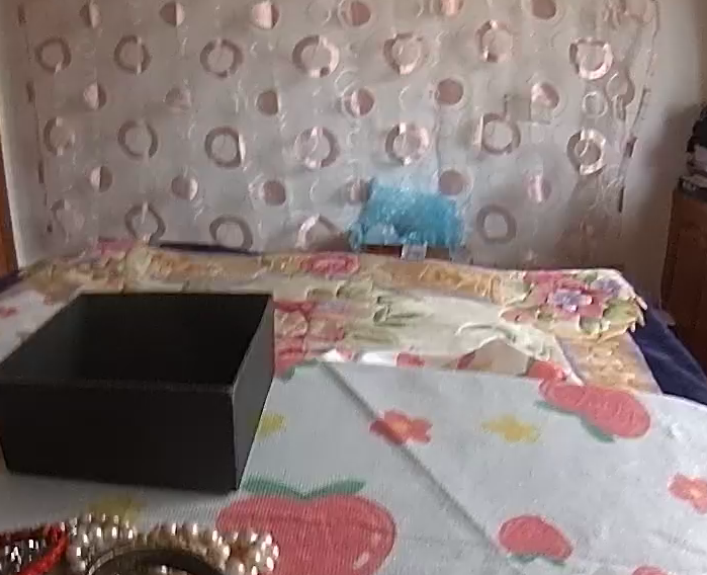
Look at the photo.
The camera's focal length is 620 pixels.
What distance is there between the strawberry-print cloth at column 519, row 557 and the spot at pixel column 490, row 10?
Answer: ~2.03 m
What distance is there between the empty black box at column 135, row 405 and the spot at pixel column 58, row 92?
Answer: ~2.20 m
What distance is there between the spot at pixel column 597, row 46 and the spot at pixel column 433, row 346?
Answer: ~1.43 m
What distance is there between the spot at pixel column 300, row 158 and the spot at pixel column 56, row 50?
Answer: ~0.99 m
